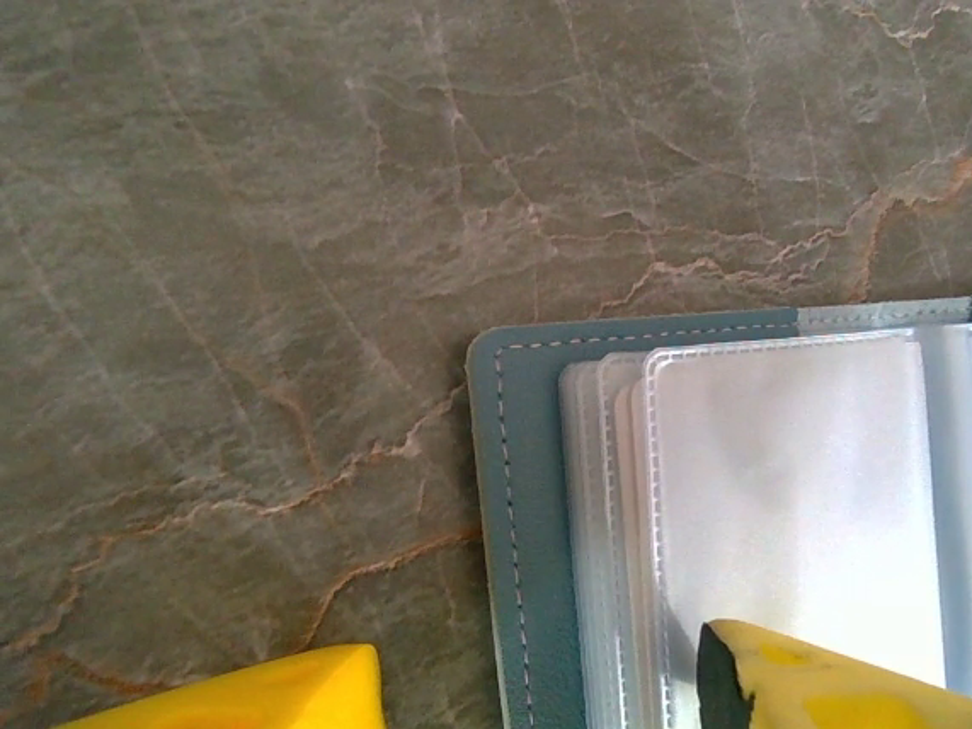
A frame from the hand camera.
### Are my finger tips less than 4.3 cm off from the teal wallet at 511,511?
yes

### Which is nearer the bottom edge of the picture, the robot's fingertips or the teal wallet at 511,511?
the robot's fingertips

